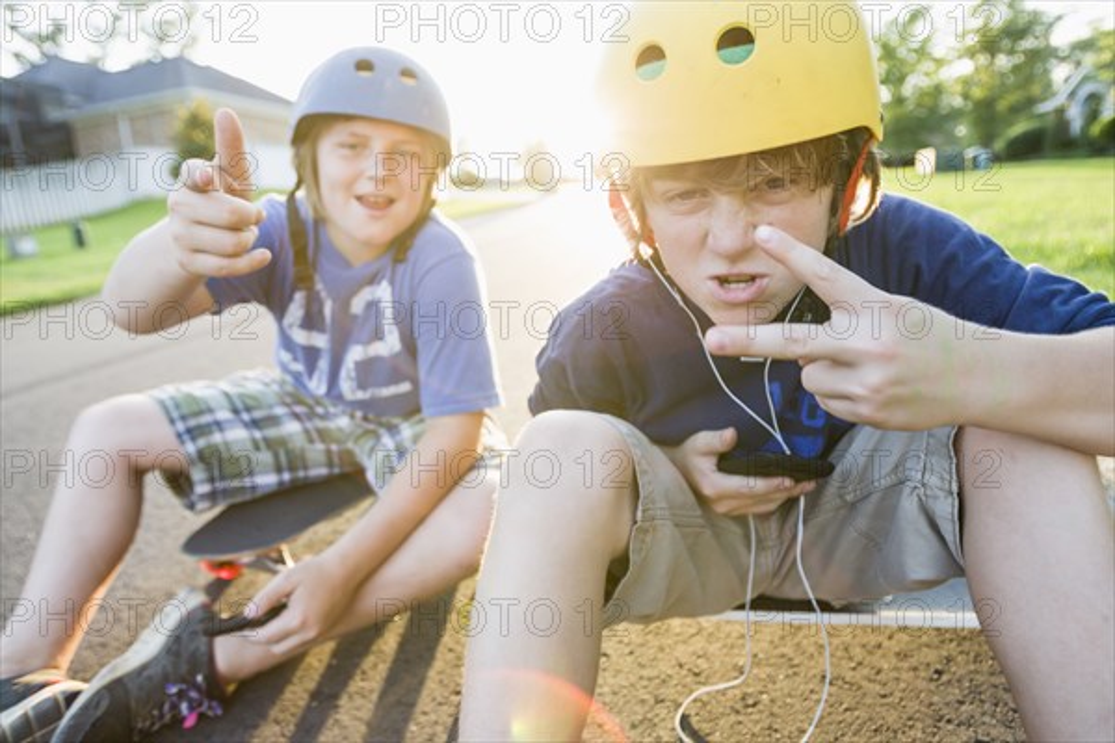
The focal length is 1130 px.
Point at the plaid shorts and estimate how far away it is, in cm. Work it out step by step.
Pixel: (281, 437)
Edges: (177, 433), (504, 444)
Apparent span = √((504 - 177)² + (444 - 433)²) = 327 px
Real span ≈ 51.0 cm
Depth = focal length × real span / apparent span = 1130 × 51.0 / 327 = 176.2 cm
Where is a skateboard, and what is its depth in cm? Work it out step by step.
Pixel: (878, 612)
Edges: (718, 615), (996, 608)
Apparent span = √((996 - 718)² + (615 - 608)²) = 278 px
Real span ≈ 34.3 cm
Depth = focal length × real span / apparent span = 1130 × 34.3 / 278 = 139.4 cm
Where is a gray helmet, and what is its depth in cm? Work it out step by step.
Pixel: (374, 91)
Edges: (303, 84), (445, 101)
Apparent span = √((445 - 303)² + (101 - 84)²) = 143 px
Real span ≈ 22.3 cm
Depth = focal length × real span / apparent span = 1130 × 22.3 / 143 = 176.2 cm
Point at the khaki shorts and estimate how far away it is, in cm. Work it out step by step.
Pixel: (839, 535)
Edges: (612, 565), (957, 502)
Apparent span = √((957 - 612)² + (565 - 502)²) = 351 px
Real span ≈ 39.6 cm
Depth = focal length × real span / apparent span = 1130 × 39.6 / 351 = 127.5 cm
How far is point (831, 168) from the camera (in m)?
1.311
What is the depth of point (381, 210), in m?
1.766
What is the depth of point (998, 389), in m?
1.116
